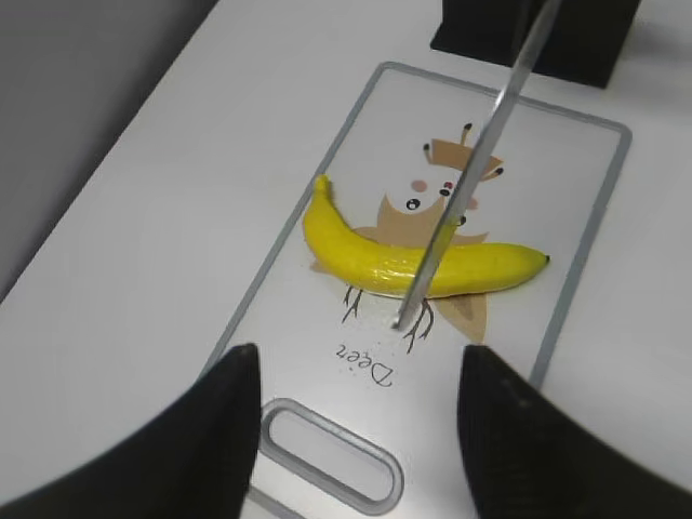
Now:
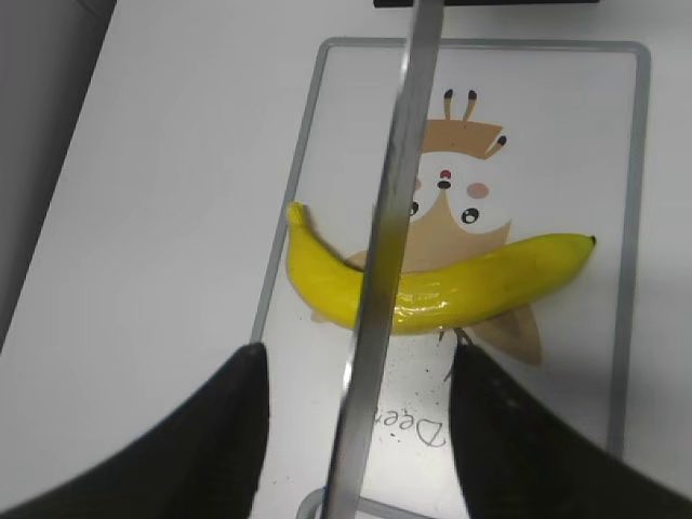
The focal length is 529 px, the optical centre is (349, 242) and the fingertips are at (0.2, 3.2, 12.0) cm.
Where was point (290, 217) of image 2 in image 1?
[317, 185]
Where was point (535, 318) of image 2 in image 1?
[487, 307]
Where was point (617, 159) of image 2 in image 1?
[584, 205]
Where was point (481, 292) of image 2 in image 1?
[449, 271]
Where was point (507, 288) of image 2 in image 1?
[470, 274]
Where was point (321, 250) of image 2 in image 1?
[336, 216]
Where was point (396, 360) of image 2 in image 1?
[368, 313]
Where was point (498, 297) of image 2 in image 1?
[462, 281]
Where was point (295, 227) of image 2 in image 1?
[319, 194]
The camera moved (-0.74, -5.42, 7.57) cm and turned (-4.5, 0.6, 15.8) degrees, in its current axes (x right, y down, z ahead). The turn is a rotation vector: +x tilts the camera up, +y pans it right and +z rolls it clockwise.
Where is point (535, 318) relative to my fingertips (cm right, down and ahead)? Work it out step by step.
Match in image 1: (487, 307)
Lens distortion: small
With the camera's turn undone = (487, 307) rotated by (4.5, -0.6, -15.8) degrees = (487, 227)
Shift in y = 227 - 318 = -91 px
Pixels from centre = 227 - 242 = -15 px
Depth = (focal length · move down - pixels from centre · move ahead) / shift = (529 · (-5.42) - (-15) · 7.57) / (-91) = (-2867.18 - (-113.55)) / (-91) = -2753.63 / (-91) = 30.3 cm
Right of the camera = (x - centre x) · depth / focal length = (535 - 349) · 30.3 / 529 = 10.7 cm
Down from the camera = (y - centre y) · depth / focal length = (318 - 242) · 30.3 / 529 = 4.4 cm
Offset = (right, down, depth) - fingertips = (10.7, 4.4, 30.3) - (0.2, 3.2, 12.0) = (10.5, 1.2, 18.3) cm
Is that point where the fingertips would close? no
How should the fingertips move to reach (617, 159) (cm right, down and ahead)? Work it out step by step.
Match in image 1: (584, 205)
Lens distortion: small
With the camera's turn undone = (584, 205) rotated by (4.5, -0.6, -15.8) degrees = (556, 101)
Shift in x = 556 - 617 = -61 px
Pixels from centre = 556 - 349 = 207 px
Depth = (focal length · move right - pixels from centre · move ahead) / shift = (529 · (-0.74) - 207 · 7.57) / (-61) = (-391.46 - 1566.99) / (-61) = -1958.45 / (-61) = 32.1 cm
Right of the camera ≈ 16.1 cm
Down from the camera ≈ -5.0 cm
Offset = (right, down, depth) - fingertips = (16.1, -5.0, 32.1) - (0.2, 3.2, 12.0) = (15.9, -8.2, 20.1) cm
Is that point where the fingertips would close? no
